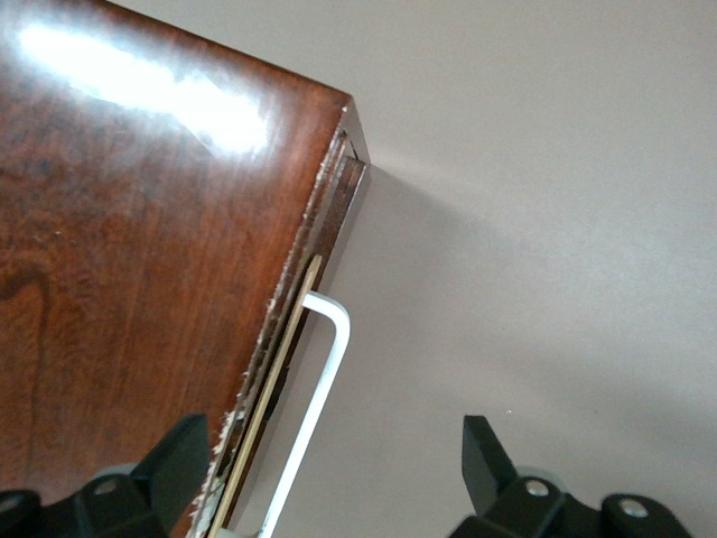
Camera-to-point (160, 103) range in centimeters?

17.0

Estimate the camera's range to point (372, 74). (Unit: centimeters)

36.8

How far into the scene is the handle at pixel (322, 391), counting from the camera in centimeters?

23.7

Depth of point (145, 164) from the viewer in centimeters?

17.3

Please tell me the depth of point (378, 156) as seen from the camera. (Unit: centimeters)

37.4

